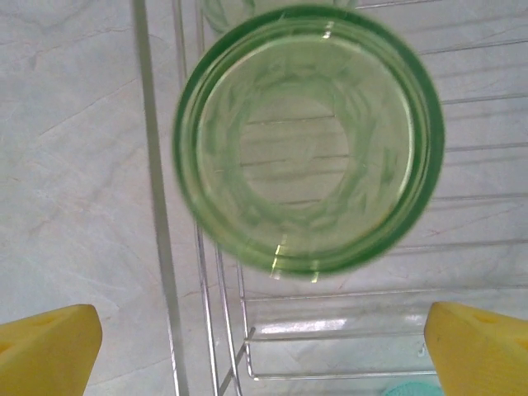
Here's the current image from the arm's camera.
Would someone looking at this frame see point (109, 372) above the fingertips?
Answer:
No.
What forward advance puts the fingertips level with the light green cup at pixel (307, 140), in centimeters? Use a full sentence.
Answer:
The axial distance from the jaws to the light green cup at pixel (307, 140) is 15.6 centimeters.
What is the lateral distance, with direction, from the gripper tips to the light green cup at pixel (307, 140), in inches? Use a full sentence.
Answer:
The left/right gap between the gripper fingers and the light green cup at pixel (307, 140) measures 1.3 inches to the right.
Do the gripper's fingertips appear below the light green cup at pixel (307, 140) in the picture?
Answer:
Yes.
